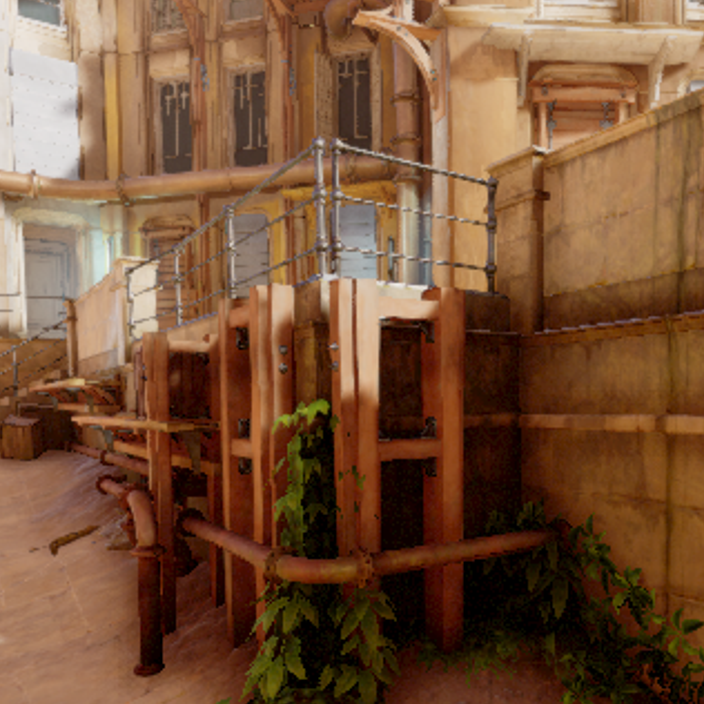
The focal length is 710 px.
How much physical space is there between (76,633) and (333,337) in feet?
12.7

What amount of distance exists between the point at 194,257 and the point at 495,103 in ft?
37.9

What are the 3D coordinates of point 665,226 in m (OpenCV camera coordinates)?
(2.19, -0.85, 4.85)

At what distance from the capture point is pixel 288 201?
18750mm

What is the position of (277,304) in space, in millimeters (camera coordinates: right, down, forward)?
(-481, -297, 5143)

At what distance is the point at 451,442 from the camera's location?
16.8ft

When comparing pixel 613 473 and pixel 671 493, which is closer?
pixel 671 493

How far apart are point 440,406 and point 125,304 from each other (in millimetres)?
6677

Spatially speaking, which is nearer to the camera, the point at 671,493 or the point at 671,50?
the point at 671,493

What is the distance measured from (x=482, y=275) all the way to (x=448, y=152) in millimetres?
1823

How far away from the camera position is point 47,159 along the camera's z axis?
20.6m

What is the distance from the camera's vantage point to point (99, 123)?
2131 centimetres

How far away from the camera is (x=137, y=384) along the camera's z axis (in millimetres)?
6911

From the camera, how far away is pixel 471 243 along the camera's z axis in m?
10.5

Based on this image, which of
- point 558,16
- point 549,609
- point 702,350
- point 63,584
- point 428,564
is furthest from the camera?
point 558,16

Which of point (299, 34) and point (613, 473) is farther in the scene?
point (299, 34)

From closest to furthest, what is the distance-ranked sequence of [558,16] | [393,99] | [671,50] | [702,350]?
[702,350], [671,50], [558,16], [393,99]

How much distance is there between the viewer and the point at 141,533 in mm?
5665

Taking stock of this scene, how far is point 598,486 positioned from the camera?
5105 mm

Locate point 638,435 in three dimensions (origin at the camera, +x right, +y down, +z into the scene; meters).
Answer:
(2.04, 0.60, 4.81)

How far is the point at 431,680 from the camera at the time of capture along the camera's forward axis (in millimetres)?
4807

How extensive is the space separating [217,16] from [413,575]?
61.7 ft

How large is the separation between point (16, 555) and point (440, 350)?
6.27 metres
